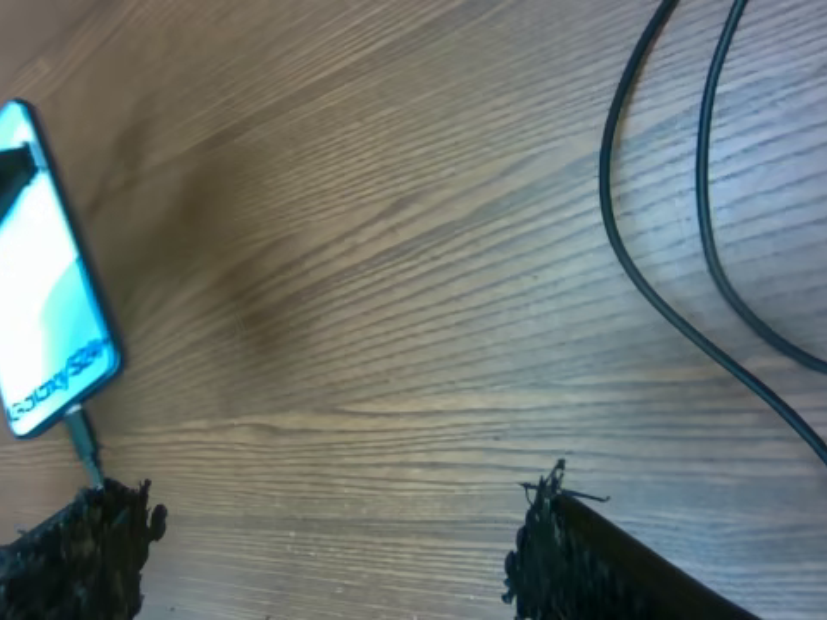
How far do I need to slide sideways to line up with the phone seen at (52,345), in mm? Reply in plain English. The lateral move that lines the hand up with the phone seen at (52,345) is 118 millimeters left.
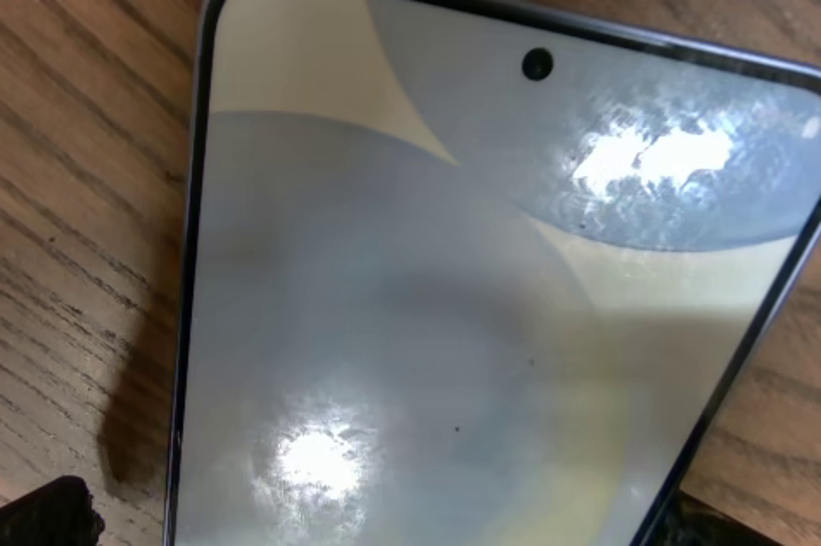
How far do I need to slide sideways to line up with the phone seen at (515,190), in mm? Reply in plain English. The lateral move that lines the hand up with the phone seen at (515,190) is 20 millimeters right.
